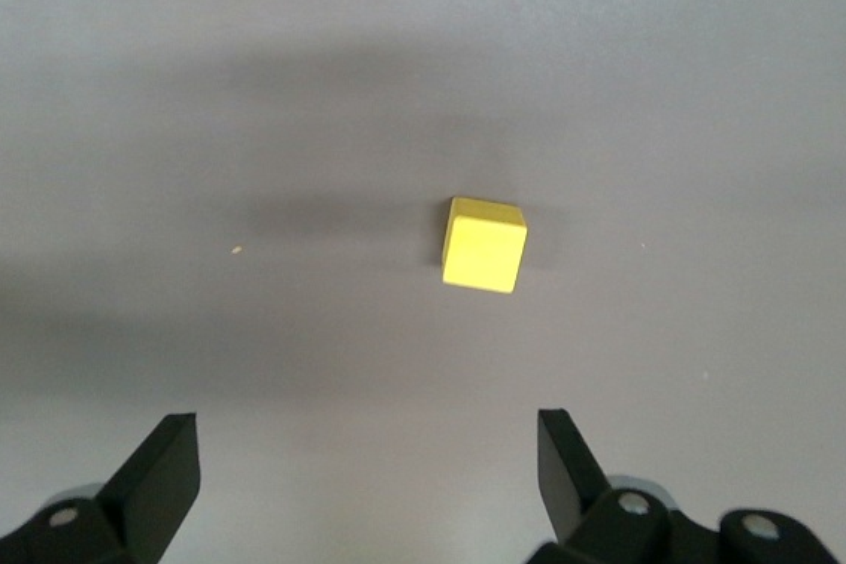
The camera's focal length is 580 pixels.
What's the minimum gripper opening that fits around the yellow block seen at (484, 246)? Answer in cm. 5.2 centimeters wide.
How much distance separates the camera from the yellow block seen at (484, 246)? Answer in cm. The camera is 39.8 centimeters from the yellow block seen at (484, 246).
